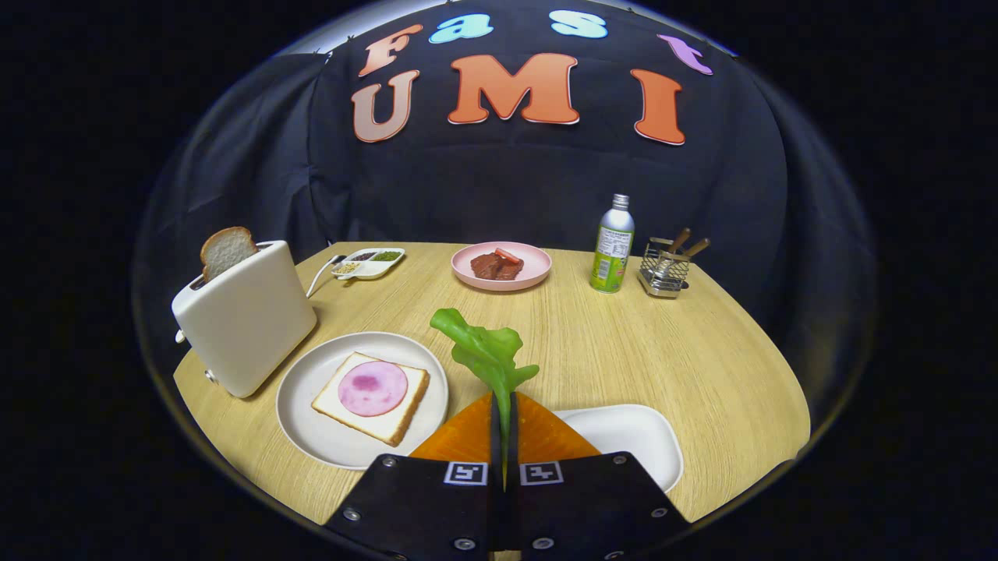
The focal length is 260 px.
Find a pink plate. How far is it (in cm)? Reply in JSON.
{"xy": [521, 283], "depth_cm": 45.7}
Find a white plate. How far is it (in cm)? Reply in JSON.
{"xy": [337, 445], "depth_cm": 15.8}
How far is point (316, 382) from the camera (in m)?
0.224
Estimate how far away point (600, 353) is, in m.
0.318
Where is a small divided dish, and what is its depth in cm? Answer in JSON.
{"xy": [365, 269], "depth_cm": 51.1}
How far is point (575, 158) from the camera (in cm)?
60.3
